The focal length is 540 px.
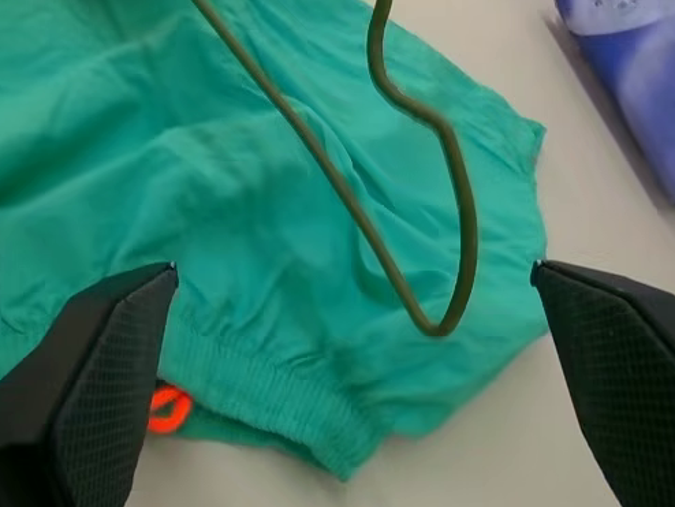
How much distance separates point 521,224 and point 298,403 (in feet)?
0.674

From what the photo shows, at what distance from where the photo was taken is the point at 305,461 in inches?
8.07

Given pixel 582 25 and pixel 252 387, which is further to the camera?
pixel 582 25

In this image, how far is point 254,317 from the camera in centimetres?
20.3

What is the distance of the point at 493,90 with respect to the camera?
0.422m

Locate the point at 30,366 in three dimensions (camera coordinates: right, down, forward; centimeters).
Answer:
(-3.8, 1.4, 6.4)

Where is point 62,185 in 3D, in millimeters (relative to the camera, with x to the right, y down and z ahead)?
(-95, -24, 179)

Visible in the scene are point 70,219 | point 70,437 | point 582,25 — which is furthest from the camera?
point 582,25

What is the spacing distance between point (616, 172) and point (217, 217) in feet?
1.296

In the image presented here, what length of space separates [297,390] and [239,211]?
0.238 feet

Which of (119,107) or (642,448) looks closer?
(642,448)

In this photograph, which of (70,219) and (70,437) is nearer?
(70,437)

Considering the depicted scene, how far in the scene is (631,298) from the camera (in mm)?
79

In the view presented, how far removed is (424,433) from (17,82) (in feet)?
0.720

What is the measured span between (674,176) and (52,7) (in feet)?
1.536

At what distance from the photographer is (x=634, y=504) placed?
7.7 centimetres

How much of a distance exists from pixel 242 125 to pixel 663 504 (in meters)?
0.200

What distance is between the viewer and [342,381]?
0.703ft

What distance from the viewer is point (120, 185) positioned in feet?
0.609

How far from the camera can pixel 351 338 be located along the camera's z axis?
21.8cm

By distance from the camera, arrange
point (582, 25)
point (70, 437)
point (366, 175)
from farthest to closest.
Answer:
point (582, 25) → point (366, 175) → point (70, 437)

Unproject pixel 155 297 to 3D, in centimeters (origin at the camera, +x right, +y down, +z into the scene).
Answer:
(-3.1, 0.7, 9.0)

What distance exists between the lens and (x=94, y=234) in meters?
0.174
